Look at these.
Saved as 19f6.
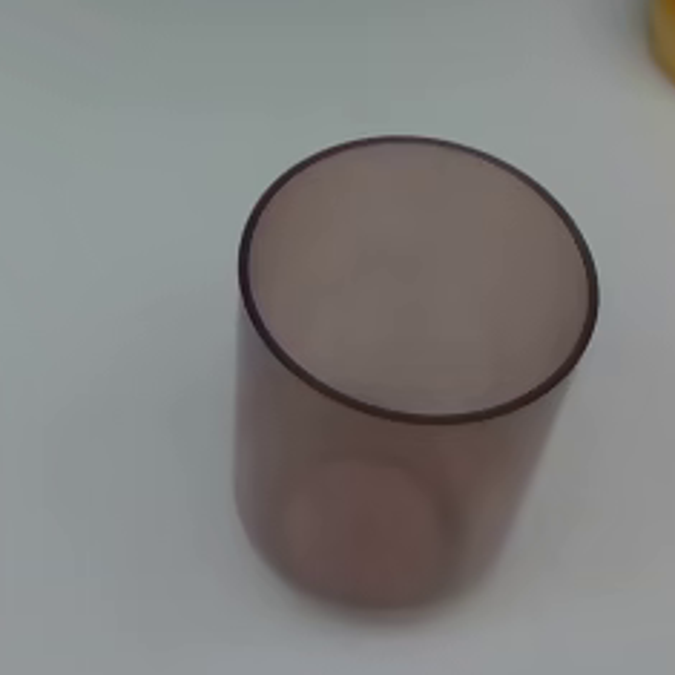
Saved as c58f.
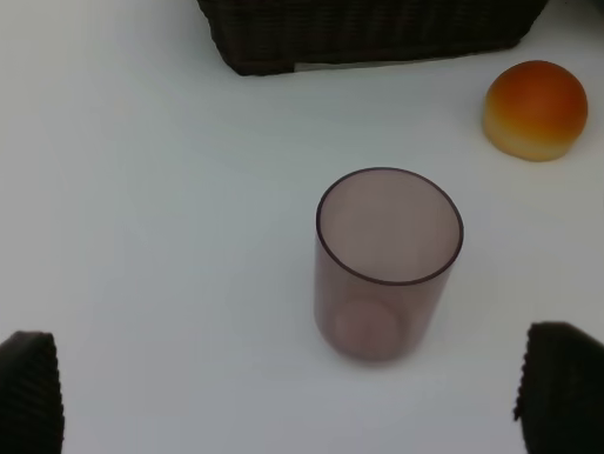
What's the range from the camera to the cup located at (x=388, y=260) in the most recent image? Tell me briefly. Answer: Approximately 39.4 cm.
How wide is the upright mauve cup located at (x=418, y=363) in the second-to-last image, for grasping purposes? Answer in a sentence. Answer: That'd be about 6.4 cm.
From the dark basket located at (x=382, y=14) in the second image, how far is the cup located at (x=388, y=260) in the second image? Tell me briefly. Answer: Looks like 18.6 cm.
